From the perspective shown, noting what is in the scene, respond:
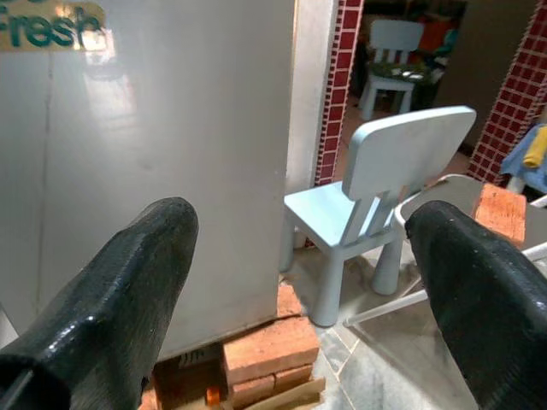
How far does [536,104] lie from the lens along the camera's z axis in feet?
4.210

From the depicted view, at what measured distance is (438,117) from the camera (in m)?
0.723

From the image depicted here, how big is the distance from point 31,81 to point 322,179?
834mm

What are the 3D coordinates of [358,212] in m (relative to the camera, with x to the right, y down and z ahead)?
(0.201, 0.026, 0.813)

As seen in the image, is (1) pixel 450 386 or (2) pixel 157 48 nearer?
(2) pixel 157 48

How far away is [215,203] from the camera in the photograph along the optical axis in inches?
21.10

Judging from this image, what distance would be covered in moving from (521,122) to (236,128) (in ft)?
4.372

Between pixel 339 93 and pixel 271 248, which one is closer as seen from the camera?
pixel 271 248

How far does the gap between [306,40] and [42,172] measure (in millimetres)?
654

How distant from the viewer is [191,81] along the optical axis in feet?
1.396

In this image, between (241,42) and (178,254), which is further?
(241,42)

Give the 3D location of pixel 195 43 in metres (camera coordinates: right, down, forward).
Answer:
(-0.092, -0.187, 0.405)

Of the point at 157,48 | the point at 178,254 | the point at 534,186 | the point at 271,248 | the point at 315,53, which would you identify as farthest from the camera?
the point at 534,186

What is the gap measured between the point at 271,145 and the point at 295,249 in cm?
72.4

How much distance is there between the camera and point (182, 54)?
405 mm

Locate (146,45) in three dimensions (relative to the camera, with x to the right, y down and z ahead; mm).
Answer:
(-141, -174, 383)

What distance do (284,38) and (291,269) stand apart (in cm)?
82.8

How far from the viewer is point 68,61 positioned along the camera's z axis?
360 millimetres

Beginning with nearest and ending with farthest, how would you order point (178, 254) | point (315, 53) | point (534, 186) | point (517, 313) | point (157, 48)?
point (517, 313)
point (178, 254)
point (157, 48)
point (315, 53)
point (534, 186)

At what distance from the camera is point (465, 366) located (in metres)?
0.076

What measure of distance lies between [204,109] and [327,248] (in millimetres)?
554

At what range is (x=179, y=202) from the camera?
9.6cm

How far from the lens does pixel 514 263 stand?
6.6 centimetres
